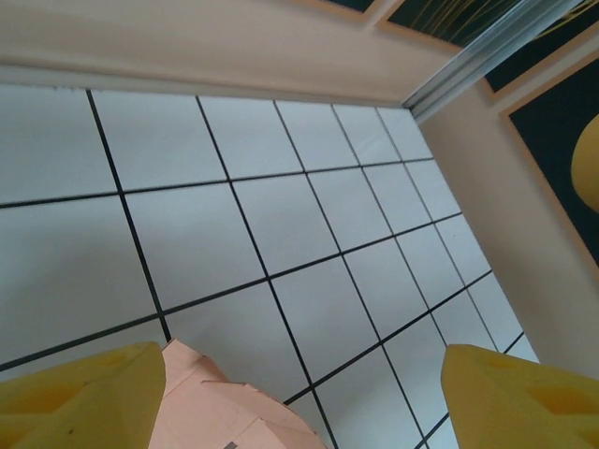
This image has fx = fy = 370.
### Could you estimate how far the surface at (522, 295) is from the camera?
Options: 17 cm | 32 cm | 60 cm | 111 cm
60 cm

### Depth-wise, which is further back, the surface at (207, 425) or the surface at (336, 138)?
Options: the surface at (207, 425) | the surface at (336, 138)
the surface at (336, 138)

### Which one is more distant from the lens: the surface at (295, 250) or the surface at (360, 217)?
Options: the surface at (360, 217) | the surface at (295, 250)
the surface at (360, 217)

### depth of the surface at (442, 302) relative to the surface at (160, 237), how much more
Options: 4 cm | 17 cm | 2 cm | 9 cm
17 cm

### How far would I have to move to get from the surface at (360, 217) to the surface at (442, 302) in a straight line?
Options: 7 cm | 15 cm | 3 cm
15 cm

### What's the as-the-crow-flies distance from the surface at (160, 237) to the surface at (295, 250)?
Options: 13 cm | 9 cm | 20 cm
13 cm

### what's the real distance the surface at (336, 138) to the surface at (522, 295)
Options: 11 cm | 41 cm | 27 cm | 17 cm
41 cm

